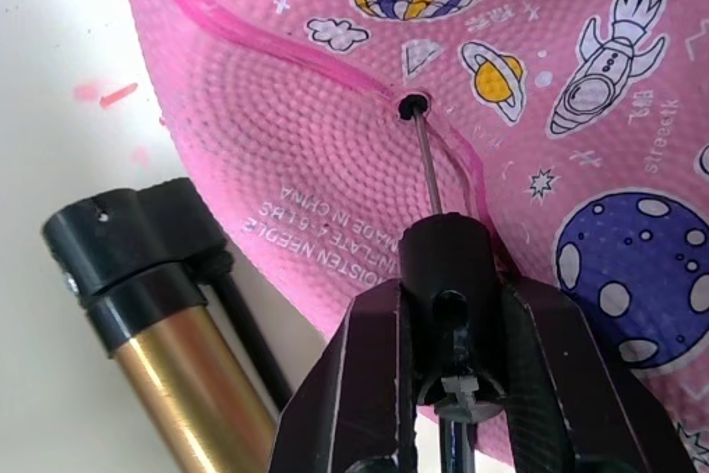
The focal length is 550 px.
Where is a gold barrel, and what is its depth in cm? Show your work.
Location: (203, 402)
Endpoints: (176, 456), (262, 404)
Size in pixels = √((262 - 176)² + (456 - 404)²) = 100 px
Actual size ≈ 3.0 cm
Depth = focal length × actual size / size in pixels = 550 × 3.0 / 100 = 16.5 cm
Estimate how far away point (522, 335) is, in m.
0.08
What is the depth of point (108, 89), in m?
0.19
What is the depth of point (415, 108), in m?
0.10
